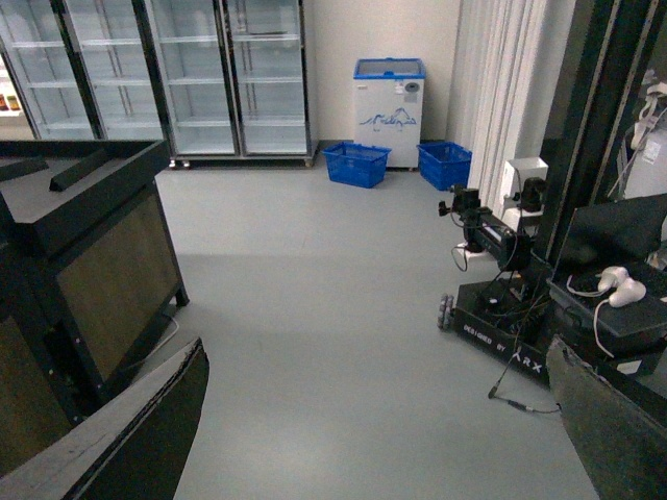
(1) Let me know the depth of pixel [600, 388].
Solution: about 81 mm
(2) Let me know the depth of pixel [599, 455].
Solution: about 82 mm
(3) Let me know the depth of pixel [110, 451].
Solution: about 66 mm
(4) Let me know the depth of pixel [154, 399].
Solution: about 78 mm
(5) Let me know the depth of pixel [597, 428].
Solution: about 83 mm
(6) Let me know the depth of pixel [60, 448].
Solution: about 67 mm
